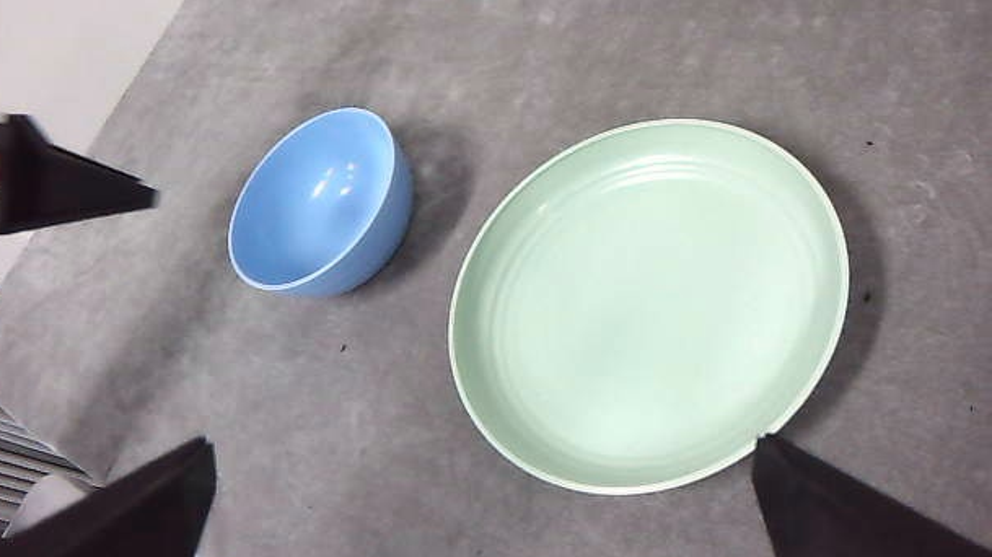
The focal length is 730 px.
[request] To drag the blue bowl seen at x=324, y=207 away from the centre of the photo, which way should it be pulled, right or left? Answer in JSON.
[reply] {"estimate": "left"}
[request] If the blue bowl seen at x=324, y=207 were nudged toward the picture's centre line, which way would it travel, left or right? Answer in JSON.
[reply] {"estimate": "right"}
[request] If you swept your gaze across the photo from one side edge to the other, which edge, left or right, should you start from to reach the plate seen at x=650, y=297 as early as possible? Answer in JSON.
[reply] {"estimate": "right"}
